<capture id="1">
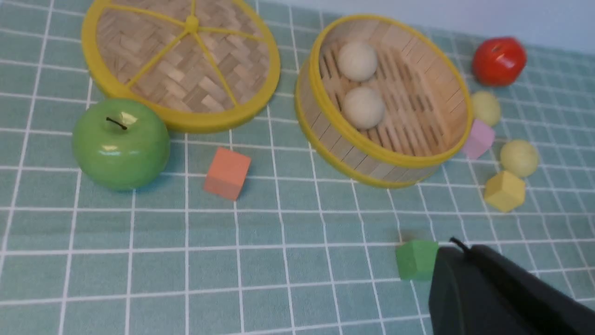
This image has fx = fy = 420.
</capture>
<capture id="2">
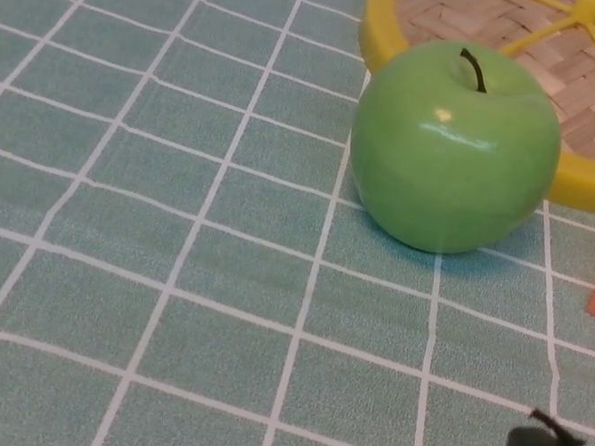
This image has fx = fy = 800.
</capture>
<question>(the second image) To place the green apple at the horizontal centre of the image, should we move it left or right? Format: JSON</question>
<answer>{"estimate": "left"}</answer>
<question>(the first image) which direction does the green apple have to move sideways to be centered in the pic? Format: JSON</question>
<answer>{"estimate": "right"}</answer>
